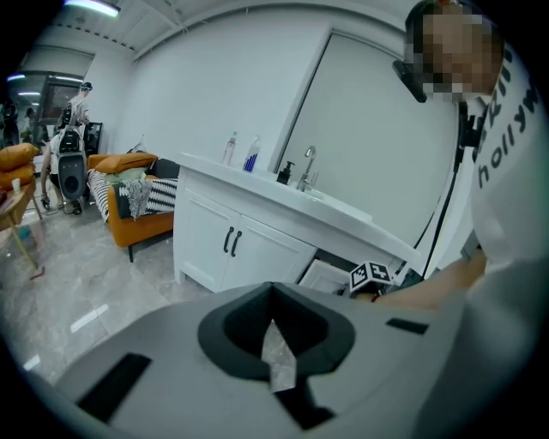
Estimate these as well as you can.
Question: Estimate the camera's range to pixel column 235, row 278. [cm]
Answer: 55.1 cm.

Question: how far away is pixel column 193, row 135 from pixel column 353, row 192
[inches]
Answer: 58.0 in.

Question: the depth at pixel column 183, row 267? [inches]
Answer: 25.0 in.

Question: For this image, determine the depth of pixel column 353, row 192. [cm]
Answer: 91.7 cm.

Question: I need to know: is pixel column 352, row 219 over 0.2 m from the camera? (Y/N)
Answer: Y.

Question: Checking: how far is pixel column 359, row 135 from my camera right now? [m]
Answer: 0.790 m.

